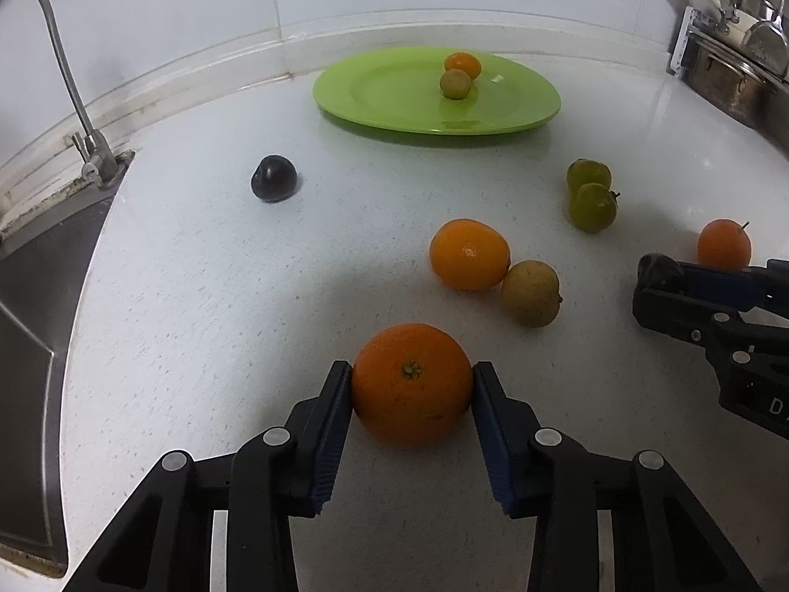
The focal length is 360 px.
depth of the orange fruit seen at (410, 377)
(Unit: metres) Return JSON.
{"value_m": 0.096}
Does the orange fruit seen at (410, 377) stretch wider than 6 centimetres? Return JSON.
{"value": false}
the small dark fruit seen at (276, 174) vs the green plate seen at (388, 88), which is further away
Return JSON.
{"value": "green plate"}
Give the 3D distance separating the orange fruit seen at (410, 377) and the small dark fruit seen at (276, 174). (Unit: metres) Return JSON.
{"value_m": 0.148}
